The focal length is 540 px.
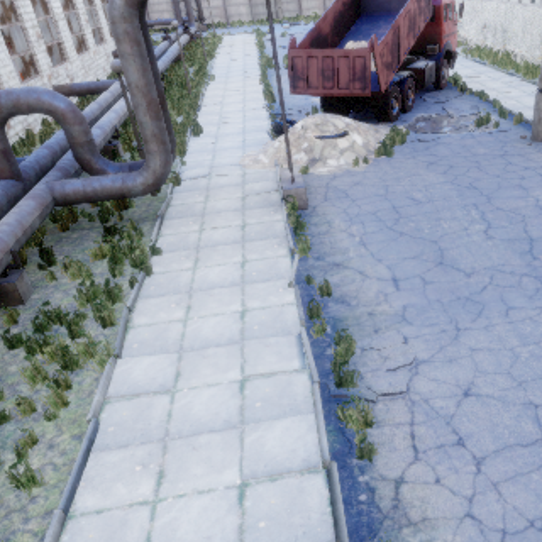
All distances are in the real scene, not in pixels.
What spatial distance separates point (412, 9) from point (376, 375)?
16.5 m

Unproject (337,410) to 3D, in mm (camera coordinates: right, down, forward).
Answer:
(896, 1841, 6910)

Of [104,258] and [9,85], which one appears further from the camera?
[9,85]

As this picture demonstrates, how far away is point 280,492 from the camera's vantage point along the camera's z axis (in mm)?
6166

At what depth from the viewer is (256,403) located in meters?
7.62

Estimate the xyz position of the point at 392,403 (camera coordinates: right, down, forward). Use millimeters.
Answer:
(1675, 1831, 7127)

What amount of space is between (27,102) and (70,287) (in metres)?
4.75

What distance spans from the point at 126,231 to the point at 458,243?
24.9ft

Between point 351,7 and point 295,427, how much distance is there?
1983 centimetres

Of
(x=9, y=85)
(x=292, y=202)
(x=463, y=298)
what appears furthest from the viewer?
(x=9, y=85)

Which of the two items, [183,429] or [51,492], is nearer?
[51,492]

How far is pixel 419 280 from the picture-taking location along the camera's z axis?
996cm

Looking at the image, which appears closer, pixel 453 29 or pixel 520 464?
pixel 520 464

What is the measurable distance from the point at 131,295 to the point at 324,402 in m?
4.90

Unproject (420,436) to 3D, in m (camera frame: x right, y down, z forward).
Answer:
(1.91, 2.11, 6.51)

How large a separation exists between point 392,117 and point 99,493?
1701 cm

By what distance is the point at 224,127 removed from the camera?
74.3ft

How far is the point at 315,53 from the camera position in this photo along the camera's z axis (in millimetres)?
18500

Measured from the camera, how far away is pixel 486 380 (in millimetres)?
7203

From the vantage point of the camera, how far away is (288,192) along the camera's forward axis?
537 inches

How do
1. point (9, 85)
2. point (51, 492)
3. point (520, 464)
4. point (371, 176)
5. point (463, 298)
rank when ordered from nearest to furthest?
point (520, 464), point (51, 492), point (463, 298), point (371, 176), point (9, 85)

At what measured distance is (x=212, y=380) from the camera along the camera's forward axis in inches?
326

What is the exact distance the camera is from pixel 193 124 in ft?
76.7
